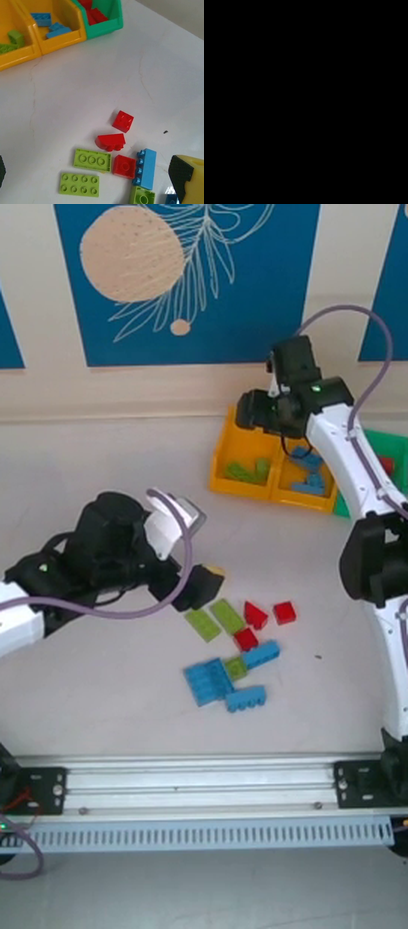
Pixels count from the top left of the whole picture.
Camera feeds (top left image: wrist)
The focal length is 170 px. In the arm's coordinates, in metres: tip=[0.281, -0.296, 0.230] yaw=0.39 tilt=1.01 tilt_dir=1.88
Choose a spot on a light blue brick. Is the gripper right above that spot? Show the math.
Light blue brick: at (146, 168)
Where the gripper would land: (70, 191)
Gap right in the image ≈ 0.123 m
Gap up in the image ≈ 0.033 m
Image right, in the arm's axes = (cos(yaw), sin(yaw)) = (cos(0.39), sin(0.39)) = (0.925, 0.380)
Image up, in the arm's axes = (-sin(yaw), cos(yaw)) = (-0.380, 0.925)
Move = gap right · image right + gap up · image up = 0.123 · (0.925, 0.380) + 0.033 · (-0.380, 0.925) = (0.101, 0.077) m
Goal = tip + move = (0.281, -0.296) + (0.101, 0.077) = (0.382, -0.219) m
Distance to move = √(0.101² + 0.077²) = 0.127 m
Lined up (within 0.02 m)? 0.127 ≥ 0.02, so no
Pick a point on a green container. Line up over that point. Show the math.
Green container: at (104, 27)
Where the gripper would land: (70, 191)
Gap right in the image ≈ 0.073 m
Gap up in the image ≈ 0.372 m
Image right, in the arm's axes = (cos(yaw), sin(yaw)) = (cos(0.39), sin(0.39)) = (0.925, 0.380)
Image up, in the arm's axes = (-sin(yaw), cos(yaw)) = (-0.380, 0.925)
Move = gap right · image right + gap up · image up = 0.073 · (0.925, 0.380) + 0.372 · (-0.380, 0.925) = (-0.074, 0.372) m
Goal = tip + move = (0.281, -0.296) + (-0.074, 0.372) = (0.207, 0.076) m
Distance to move = √((-0.074)² + 0.372²) = 0.379 m
Already lined up (within 0.02 m)? 0.379 ≥ 0.02, so no
